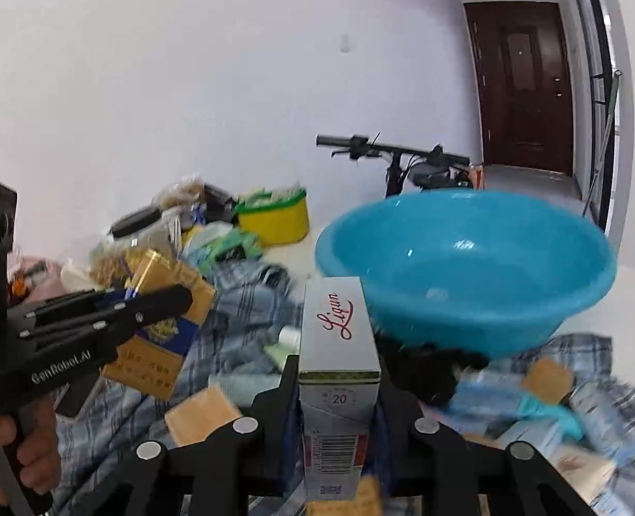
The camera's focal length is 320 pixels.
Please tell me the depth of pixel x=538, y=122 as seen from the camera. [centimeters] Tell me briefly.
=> The estimated depth of pixel x=538, y=122 from the camera is 292.1 cm.
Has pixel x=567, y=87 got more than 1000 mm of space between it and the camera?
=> yep
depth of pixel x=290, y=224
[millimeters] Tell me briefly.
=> The z-distance from the camera to pixel x=290, y=224 is 619 mm.
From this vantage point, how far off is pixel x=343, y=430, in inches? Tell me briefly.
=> Pixel x=343, y=430 lies at roughly 3.7 in from the camera.
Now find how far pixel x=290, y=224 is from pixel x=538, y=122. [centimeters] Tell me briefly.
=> The distance of pixel x=538, y=122 from pixel x=290, y=224 is about 387.5 cm.
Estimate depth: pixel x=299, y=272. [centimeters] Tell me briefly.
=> The depth of pixel x=299, y=272 is 53.5 cm.
